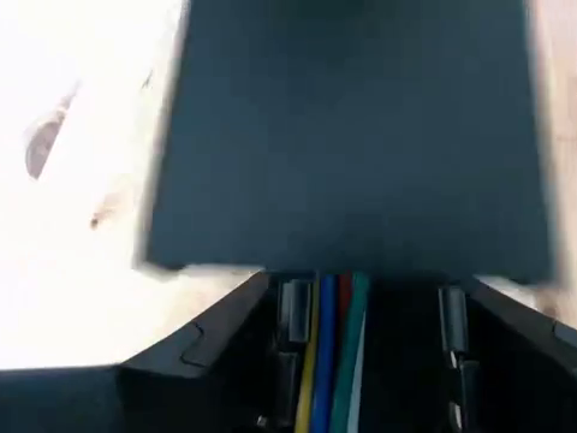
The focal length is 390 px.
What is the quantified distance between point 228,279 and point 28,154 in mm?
88

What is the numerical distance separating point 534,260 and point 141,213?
0.125 metres

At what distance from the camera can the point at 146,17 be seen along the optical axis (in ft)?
0.516

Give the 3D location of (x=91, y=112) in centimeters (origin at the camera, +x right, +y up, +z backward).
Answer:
(-7.0, 3.8, -14.8)

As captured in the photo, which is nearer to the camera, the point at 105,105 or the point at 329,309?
the point at 329,309

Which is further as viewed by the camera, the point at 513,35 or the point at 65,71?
the point at 65,71

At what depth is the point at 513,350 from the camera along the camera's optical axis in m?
0.067

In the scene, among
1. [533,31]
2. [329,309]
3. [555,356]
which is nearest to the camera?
[555,356]

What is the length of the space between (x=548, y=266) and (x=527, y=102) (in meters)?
0.056

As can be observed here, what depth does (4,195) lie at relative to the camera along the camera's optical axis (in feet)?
0.472

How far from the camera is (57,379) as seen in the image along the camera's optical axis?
37 millimetres

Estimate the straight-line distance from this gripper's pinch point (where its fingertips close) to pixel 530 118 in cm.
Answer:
8.0

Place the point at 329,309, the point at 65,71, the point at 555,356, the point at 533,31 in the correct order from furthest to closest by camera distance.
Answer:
1. the point at 65,71
2. the point at 533,31
3. the point at 329,309
4. the point at 555,356

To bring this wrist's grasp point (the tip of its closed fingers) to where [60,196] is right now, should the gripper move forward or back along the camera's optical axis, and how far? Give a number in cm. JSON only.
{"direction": "forward", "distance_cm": 3.3}

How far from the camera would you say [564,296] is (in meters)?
0.103

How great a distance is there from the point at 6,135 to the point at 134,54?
0.177ft

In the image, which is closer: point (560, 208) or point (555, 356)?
point (555, 356)

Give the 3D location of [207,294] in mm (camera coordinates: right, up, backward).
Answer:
(-25, -24, -123)

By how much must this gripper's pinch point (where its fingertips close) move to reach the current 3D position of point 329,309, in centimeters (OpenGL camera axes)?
(-1.1, -0.4, 0.8)

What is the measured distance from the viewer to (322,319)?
9.9 centimetres

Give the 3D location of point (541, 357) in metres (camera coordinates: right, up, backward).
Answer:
(0.042, -0.023, -0.059)

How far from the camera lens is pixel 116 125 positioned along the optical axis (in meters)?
0.145

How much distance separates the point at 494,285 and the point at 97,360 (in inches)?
4.73

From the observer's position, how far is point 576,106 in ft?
0.383

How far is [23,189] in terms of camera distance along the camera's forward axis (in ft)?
0.471

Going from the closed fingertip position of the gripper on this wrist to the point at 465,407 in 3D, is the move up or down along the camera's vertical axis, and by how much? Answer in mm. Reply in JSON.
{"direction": "down", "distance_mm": 21}

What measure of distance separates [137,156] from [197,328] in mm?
88
